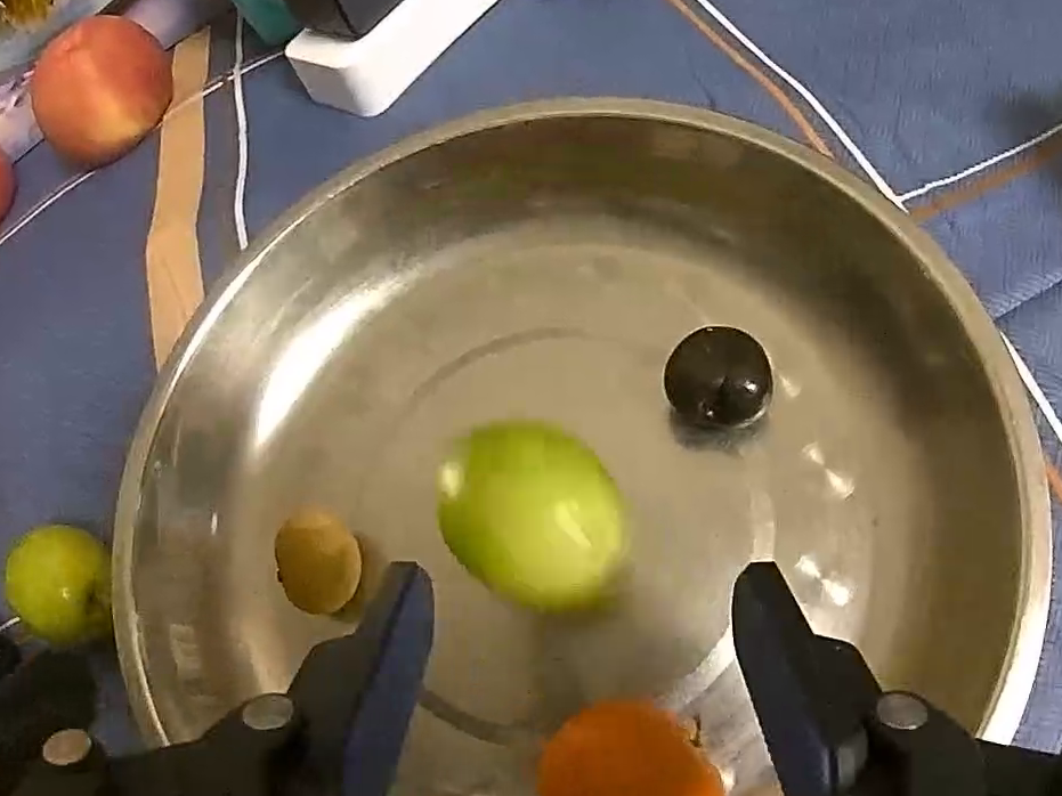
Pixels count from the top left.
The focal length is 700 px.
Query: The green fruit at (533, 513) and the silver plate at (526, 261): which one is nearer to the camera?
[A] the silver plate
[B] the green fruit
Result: [B] the green fruit
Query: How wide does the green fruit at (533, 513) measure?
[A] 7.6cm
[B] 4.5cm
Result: [B] 4.5cm
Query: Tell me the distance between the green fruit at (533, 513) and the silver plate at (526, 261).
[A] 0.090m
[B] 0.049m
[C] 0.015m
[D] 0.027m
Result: [A] 0.090m
